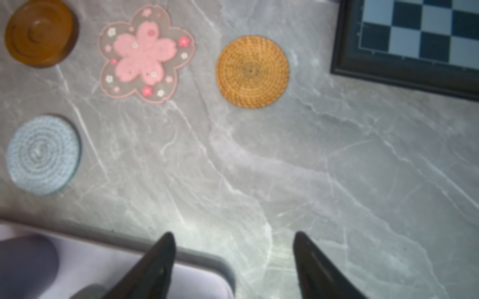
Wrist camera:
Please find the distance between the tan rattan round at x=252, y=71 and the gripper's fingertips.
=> 0.215m.
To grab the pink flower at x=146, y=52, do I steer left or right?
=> Left.
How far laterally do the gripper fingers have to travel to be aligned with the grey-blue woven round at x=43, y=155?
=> 0.274m left.
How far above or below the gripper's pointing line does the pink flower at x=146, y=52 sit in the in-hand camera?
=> 0.089m up.
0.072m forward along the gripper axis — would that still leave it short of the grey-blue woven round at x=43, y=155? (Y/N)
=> Y.
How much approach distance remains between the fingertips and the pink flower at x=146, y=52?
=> 0.232m.
